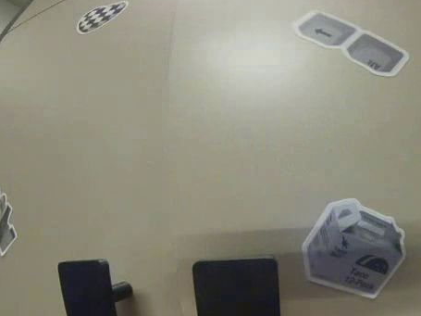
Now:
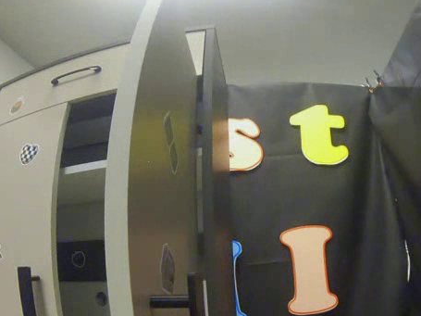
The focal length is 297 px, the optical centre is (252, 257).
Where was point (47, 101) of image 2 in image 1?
moved
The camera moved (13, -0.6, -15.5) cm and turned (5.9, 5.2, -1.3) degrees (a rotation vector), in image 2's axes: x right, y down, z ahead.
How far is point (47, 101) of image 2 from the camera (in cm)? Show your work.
In image 1: it moved, so can't triangulate
Depth by eye ≈ 14.2 cm
